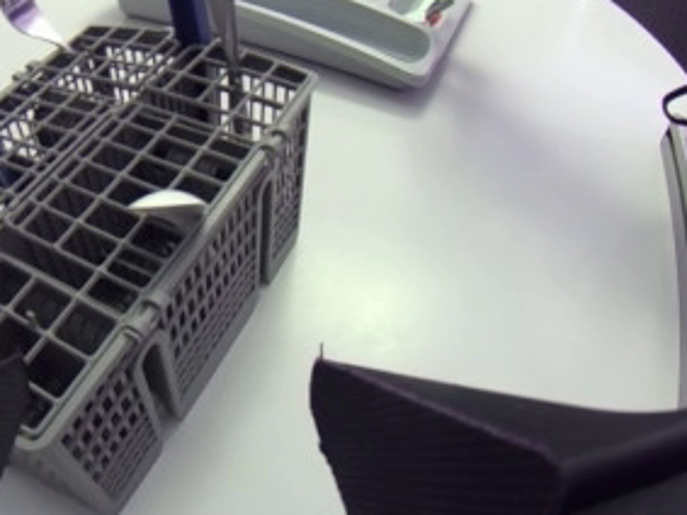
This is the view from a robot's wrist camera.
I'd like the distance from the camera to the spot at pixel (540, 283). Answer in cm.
36.0

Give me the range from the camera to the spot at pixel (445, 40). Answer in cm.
49.5

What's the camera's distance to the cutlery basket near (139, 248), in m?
0.183

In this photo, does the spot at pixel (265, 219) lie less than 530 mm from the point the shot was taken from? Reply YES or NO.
YES

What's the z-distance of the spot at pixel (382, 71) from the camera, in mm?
458

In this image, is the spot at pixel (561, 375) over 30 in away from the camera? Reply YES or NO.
NO

